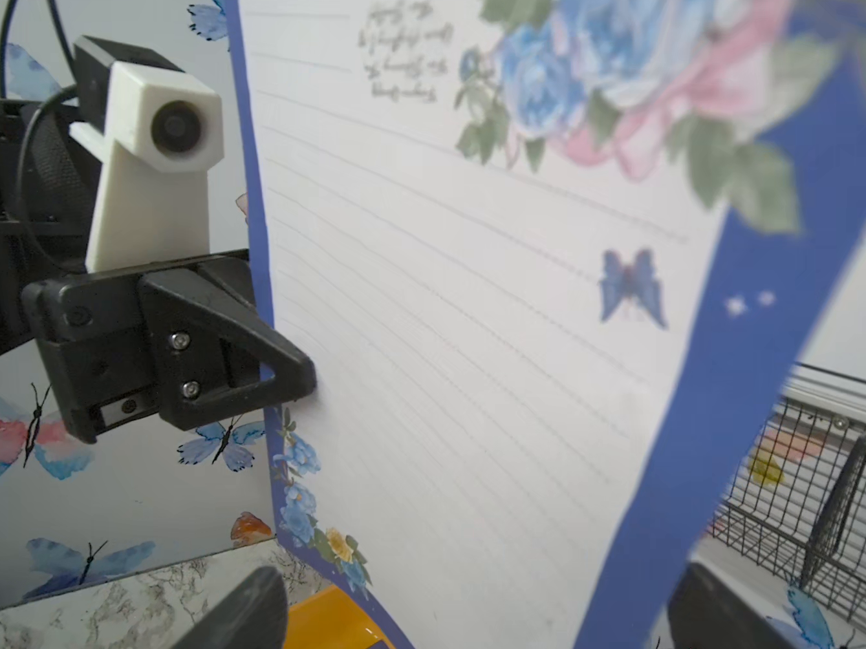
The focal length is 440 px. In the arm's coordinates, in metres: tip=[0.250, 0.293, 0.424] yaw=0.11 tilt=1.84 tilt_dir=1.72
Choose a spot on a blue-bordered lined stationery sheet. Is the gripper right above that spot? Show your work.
Blue-bordered lined stationery sheet: pixel (569, 162)
Spot straight below the gripper: (469, 592)
Error right in the image ~ 0.004 m
Error up in the image ~ -0.002 m
Image right, in the arm's axes = (cos(yaw), sin(yaw)) = (cos(0.11), sin(0.11)) = (0.994, 0.110)
Image up, in the arm's axes = (-sin(yaw), cos(yaw)) = (-0.110, 0.994)
Move = error right * image right + error up * image up = 0.004 * (0.994, 0.110) + (-0.002) * (-0.110, 0.994) = (0.004, -0.002) m
Goal = tip + move = (0.250, 0.293) + (0.004, -0.002) = (0.254, 0.291) m
Length of the move = sqrt(0.004**2 + (-0.002)**2) = 0.004 m
Lined up (within 0.02 m)? 0.004 < 0.02, so yes
